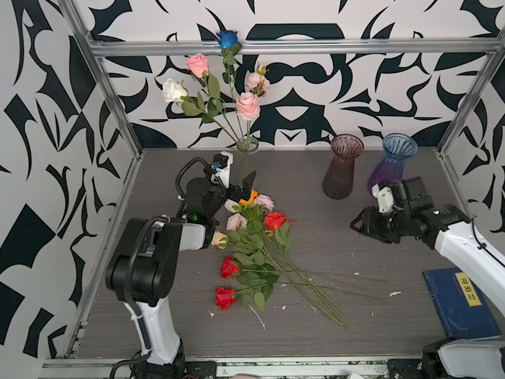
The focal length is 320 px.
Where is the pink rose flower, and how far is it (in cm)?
(199, 64), 84.2 cm
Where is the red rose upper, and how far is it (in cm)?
(274, 221), 97.8 cm
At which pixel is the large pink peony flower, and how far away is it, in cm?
(247, 104), 88.1 cm
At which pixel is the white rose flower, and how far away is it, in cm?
(173, 91), 76.6 cm
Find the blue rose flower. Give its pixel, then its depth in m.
(229, 40), 0.884 m
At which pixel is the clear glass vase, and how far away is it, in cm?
(246, 144), 99.9 cm
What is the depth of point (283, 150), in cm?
126.1
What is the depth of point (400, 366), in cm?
76.3
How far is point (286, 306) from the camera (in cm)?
86.6
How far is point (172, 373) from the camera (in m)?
0.650
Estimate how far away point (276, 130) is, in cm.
123.4
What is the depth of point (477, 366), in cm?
55.4
